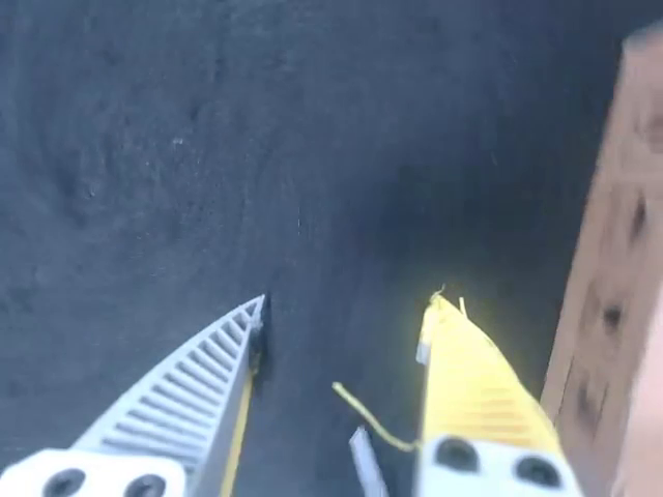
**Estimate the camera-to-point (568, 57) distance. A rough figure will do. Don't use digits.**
sixteen centimetres

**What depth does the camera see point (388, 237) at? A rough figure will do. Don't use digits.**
seventeen centimetres

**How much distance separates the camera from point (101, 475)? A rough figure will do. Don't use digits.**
seven centimetres

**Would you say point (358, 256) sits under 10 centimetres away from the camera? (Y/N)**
N

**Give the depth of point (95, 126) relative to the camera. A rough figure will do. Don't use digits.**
seventeen centimetres

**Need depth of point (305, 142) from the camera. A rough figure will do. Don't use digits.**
seventeen centimetres

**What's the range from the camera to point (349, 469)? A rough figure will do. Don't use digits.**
nineteen centimetres

